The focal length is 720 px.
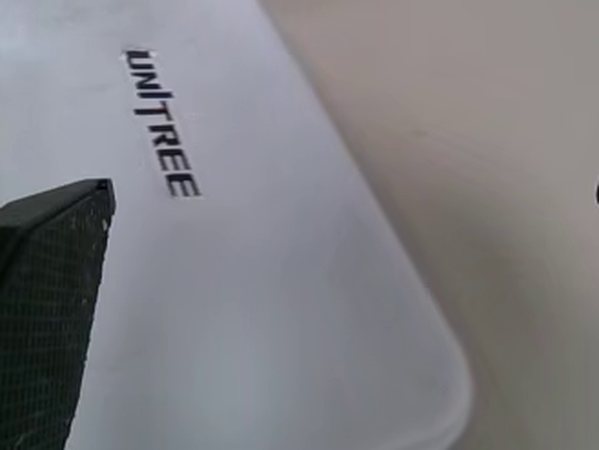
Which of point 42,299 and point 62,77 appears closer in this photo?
point 42,299

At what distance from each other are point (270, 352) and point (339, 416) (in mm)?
16

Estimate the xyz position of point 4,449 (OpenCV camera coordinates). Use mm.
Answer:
(-27, 20, 69)

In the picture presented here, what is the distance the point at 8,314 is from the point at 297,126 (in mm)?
116

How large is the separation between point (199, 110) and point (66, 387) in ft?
0.330

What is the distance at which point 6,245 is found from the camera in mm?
72

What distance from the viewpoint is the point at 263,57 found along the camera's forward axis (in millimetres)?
192

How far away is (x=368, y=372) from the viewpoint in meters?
0.134

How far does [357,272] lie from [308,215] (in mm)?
18

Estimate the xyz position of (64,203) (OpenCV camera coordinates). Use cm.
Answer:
(-2.8, -0.3, 8.6)

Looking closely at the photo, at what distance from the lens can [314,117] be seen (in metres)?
0.181

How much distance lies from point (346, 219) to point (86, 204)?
0.251 ft

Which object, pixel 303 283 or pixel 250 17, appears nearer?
pixel 303 283

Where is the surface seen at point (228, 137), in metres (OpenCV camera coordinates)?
(-0.017, -0.021, 0.169)

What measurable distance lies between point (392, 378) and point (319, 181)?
51 mm

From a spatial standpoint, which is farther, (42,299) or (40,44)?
(40,44)

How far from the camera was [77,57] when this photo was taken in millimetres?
182

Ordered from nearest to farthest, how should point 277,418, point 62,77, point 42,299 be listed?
point 42,299 < point 277,418 < point 62,77

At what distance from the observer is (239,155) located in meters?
0.166

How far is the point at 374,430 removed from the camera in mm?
129

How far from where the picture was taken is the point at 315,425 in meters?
0.128

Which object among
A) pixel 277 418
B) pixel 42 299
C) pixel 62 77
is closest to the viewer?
pixel 42 299

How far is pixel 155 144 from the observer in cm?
16.5
